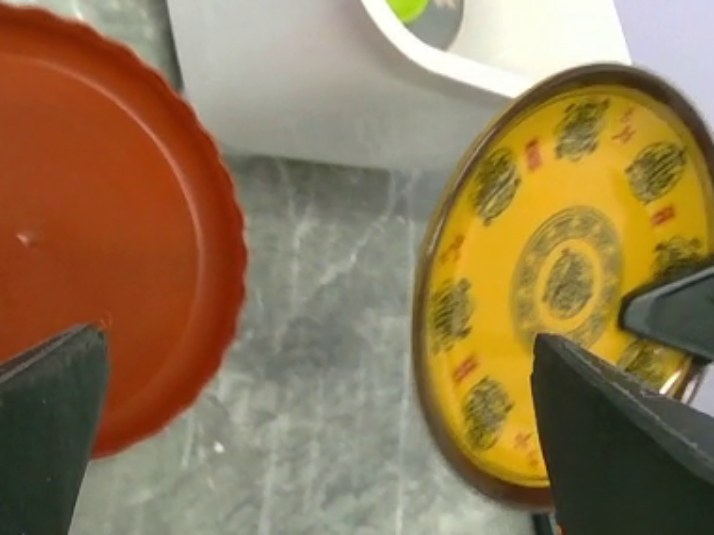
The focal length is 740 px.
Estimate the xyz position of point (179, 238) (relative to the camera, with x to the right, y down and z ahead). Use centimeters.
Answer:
(-7.7, -1.3, 32.1)

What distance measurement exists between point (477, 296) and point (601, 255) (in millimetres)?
58

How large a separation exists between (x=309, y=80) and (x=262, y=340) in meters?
0.15

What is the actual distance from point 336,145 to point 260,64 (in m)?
0.09

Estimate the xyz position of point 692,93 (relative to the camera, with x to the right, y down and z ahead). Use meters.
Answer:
(0.378, -0.196, 0.828)

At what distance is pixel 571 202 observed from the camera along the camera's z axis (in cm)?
25.1

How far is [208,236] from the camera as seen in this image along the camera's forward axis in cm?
32.8

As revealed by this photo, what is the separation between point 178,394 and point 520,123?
16.6cm

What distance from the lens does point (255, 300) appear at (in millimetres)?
424

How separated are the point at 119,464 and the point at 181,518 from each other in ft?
0.14

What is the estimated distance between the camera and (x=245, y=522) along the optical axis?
38.1 cm

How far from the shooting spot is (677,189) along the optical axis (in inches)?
10.56

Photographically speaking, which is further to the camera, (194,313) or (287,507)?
(287,507)

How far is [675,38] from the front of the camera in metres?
0.84

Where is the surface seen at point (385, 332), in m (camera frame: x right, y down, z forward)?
(0.019, 0.044, 0.498)

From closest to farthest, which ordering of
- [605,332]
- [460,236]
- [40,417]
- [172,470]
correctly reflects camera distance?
[40,417]
[460,236]
[605,332]
[172,470]

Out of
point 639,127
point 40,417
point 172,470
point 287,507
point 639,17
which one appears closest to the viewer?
point 40,417

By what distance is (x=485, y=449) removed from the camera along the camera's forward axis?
240 mm

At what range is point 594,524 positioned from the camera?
0.363 feet

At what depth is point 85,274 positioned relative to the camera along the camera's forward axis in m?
0.29

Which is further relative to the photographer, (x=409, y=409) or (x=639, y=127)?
(x=409, y=409)

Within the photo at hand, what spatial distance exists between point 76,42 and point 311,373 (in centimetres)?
22.9
